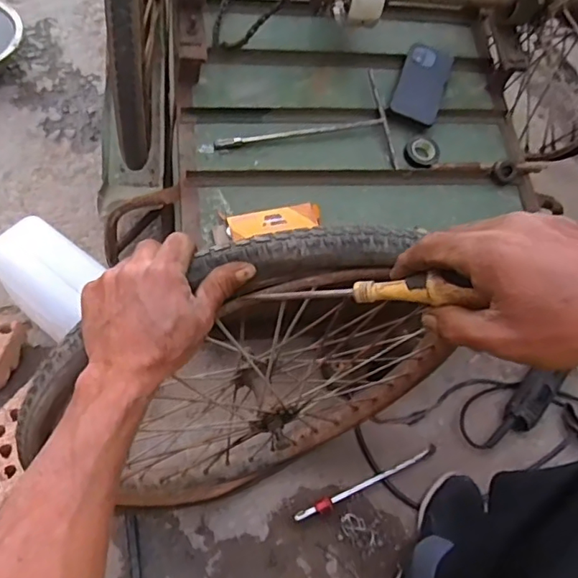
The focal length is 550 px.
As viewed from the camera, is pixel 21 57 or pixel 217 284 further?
pixel 21 57

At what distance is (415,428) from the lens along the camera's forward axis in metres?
1.020

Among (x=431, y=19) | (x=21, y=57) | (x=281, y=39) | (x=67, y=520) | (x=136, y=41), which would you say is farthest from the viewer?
(x=21, y=57)

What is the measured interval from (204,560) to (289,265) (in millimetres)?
582

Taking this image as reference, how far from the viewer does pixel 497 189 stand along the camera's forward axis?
0.975 m

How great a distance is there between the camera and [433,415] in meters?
1.040

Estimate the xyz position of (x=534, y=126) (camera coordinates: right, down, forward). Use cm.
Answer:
(45.6, -30.4, 107.5)

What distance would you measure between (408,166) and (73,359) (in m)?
0.680

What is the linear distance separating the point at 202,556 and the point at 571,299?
0.721m

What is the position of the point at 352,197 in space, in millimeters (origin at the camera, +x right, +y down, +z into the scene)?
(101, -148, 904)

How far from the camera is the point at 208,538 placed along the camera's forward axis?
84.2 cm

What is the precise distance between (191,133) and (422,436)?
66.6cm

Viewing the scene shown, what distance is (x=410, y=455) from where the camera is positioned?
971 mm

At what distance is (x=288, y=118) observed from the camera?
94.0 cm

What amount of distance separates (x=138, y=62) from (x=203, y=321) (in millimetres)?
418

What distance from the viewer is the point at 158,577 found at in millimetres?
799

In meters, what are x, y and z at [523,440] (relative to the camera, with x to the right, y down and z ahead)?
(0.423, 0.275, 1.028)

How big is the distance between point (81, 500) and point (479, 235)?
290mm

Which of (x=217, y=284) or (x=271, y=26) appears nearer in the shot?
(x=217, y=284)

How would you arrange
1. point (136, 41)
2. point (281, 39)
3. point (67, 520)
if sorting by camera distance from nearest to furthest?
point (67, 520) → point (136, 41) → point (281, 39)

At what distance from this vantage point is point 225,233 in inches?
32.41

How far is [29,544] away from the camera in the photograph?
304 millimetres

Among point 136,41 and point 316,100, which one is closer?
point 136,41
